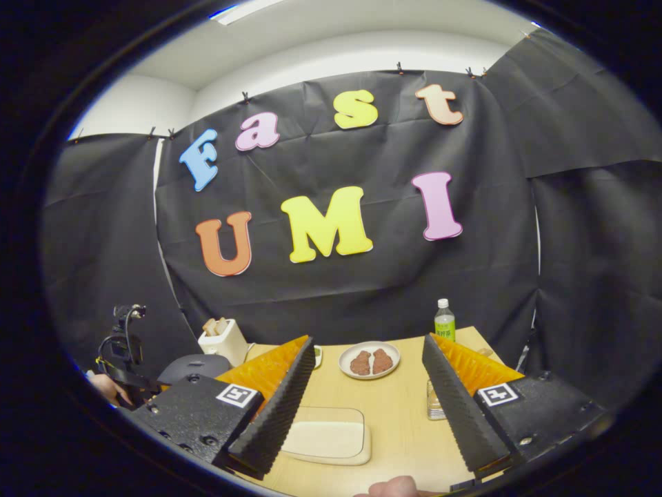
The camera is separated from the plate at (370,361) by 24.4 in.
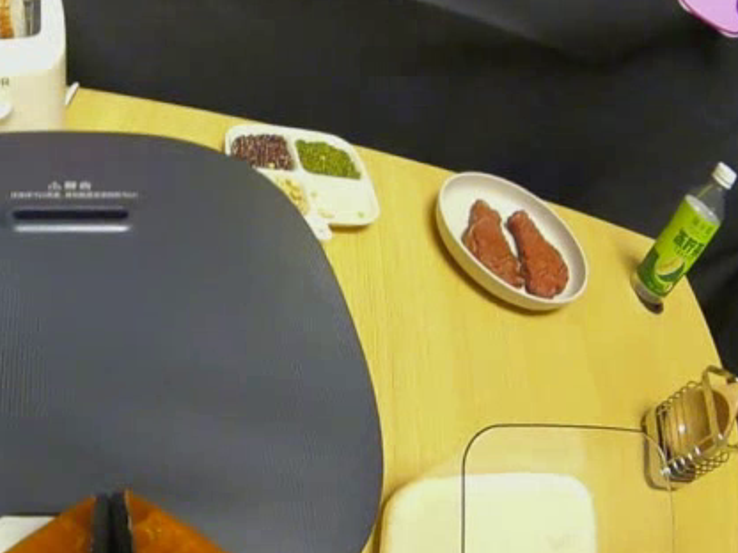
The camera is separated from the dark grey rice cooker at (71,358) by 6.1 in.
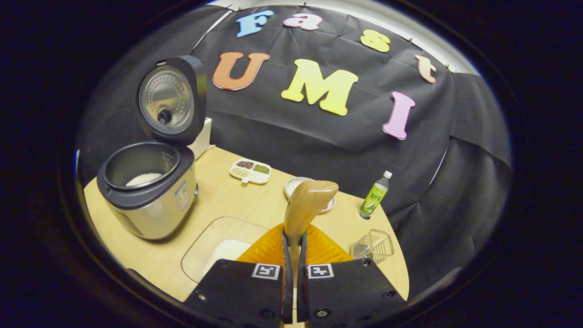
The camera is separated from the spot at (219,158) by 23.6 in.
